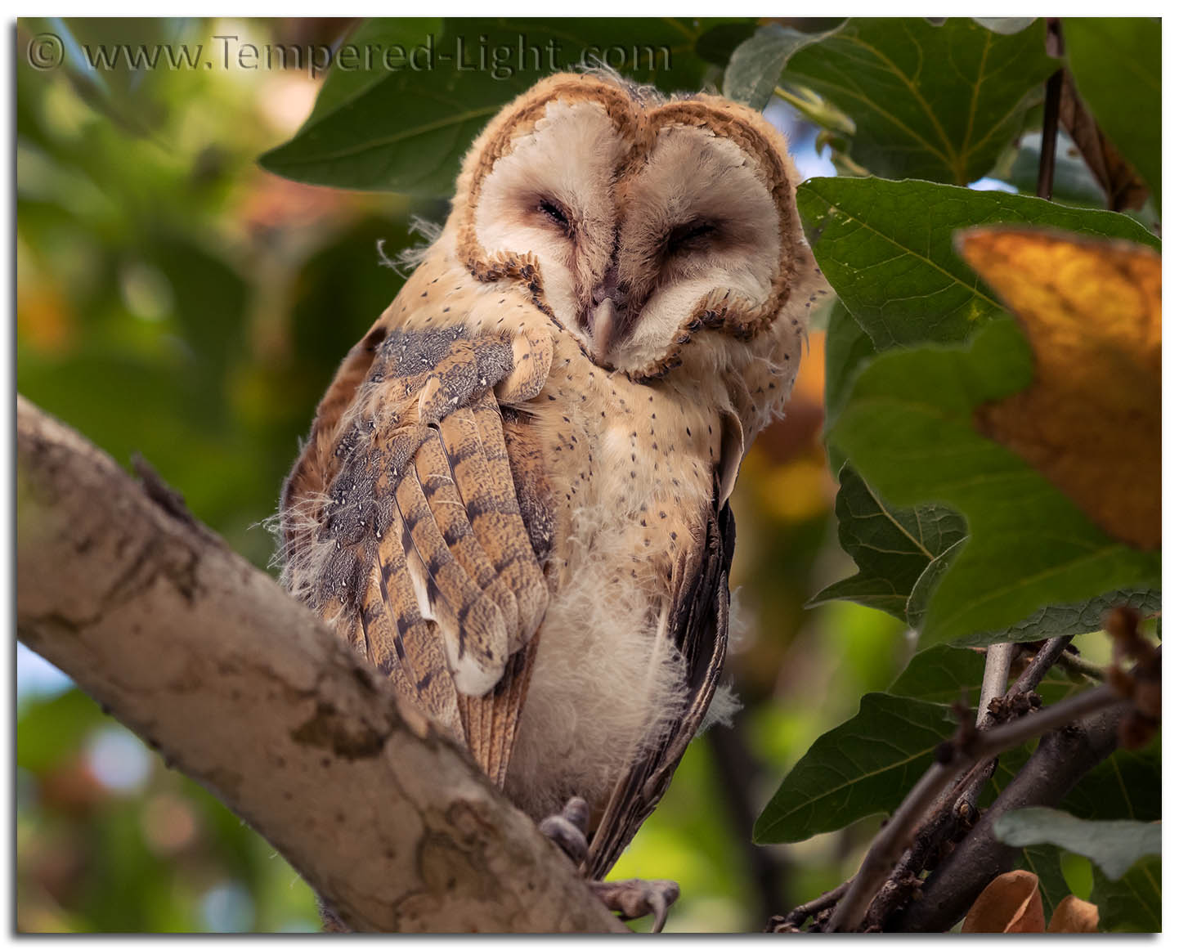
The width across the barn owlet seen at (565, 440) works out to 17.6 centimetres.
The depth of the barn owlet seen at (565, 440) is 79.7 centimetres.
